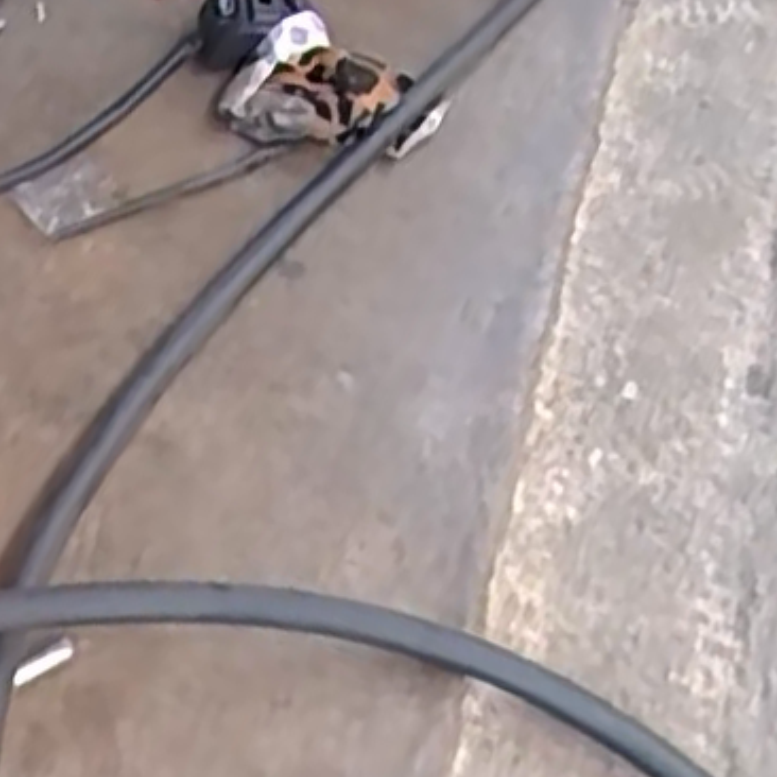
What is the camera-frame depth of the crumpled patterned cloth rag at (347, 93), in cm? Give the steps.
Opposite edges: (265, 34), (426, 139)
True size parallel to the image plane: about 9.1 cm
Size in the image = sqrt((426 - 265)^2 + (139 - 34)^2) = 192 px
Focal length: about 1330 px
Distance from the camera = focal length * true size / size in the image = 1330 * 9.1 / 192 = 63.0 cm
